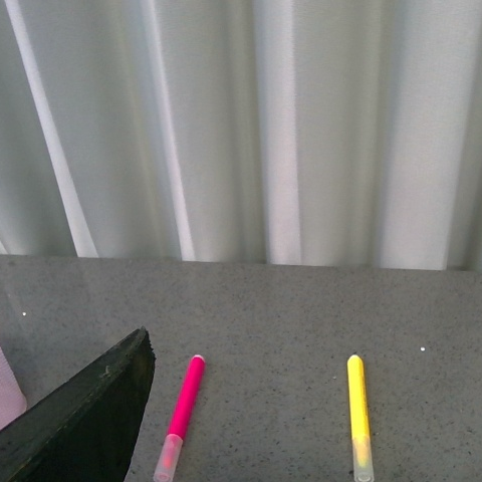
A vertical line sweeps across the photo from left to right. Which does it reach last, the pink pen at <167, 461> or the yellow marker at <363, 457>?
The yellow marker.
If a scanner swept across the photo starting from its right edge, which would it reach first, the pink pen at <167, 461> or the yellow marker at <363, 457>?
The yellow marker.
